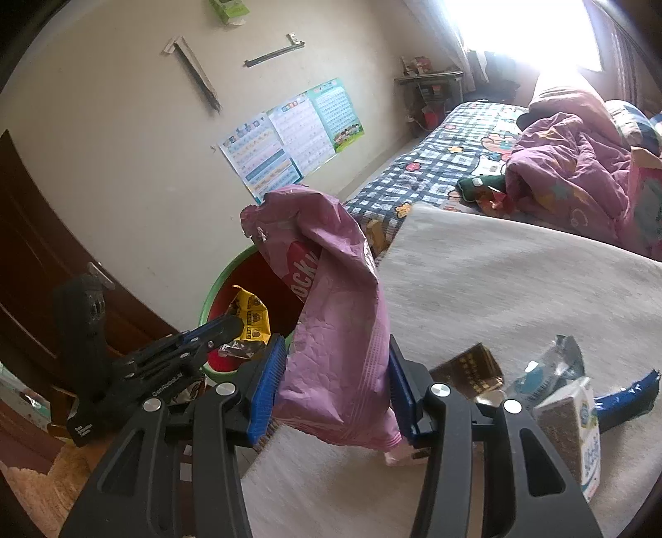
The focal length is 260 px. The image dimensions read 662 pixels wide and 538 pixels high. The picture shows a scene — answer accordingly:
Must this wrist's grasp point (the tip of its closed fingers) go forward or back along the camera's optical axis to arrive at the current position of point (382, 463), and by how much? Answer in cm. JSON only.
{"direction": "forward", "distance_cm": 5.6}

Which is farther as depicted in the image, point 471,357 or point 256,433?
point 471,357

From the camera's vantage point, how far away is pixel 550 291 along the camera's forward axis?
21.1 centimetres

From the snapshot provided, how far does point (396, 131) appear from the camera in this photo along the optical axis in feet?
7.279

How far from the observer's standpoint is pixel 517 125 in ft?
3.065

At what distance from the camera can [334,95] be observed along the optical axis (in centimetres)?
162.2

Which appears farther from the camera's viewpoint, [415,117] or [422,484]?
[415,117]

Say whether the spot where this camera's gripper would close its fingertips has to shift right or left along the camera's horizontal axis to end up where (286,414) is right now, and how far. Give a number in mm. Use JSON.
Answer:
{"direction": "left", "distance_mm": 19}

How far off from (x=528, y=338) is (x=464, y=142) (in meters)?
1.325

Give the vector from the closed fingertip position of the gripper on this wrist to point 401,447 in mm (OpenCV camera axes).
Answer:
(56, 100, 40)

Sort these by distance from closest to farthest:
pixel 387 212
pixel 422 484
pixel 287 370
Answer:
pixel 287 370 → pixel 422 484 → pixel 387 212

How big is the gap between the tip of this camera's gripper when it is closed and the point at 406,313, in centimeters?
17.3

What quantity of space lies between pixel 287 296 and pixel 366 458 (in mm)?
325

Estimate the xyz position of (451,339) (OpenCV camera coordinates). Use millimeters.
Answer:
(124, 63, 238)

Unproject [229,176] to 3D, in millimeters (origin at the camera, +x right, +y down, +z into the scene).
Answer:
(-618, -622, 1365)

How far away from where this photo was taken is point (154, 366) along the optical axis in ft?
0.449

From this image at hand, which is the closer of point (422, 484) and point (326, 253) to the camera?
point (326, 253)

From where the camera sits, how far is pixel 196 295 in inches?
57.83

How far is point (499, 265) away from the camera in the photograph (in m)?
0.263

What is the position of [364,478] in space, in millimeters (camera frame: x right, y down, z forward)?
(30, 183, 180)

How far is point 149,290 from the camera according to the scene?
123.2 cm

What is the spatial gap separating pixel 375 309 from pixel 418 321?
179 millimetres

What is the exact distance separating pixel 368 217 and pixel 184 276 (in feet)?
3.745

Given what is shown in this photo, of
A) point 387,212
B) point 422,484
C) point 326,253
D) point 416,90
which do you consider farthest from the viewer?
point 416,90

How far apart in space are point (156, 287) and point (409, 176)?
1510mm

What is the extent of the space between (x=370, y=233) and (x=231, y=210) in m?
0.999

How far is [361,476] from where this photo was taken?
7.20 inches
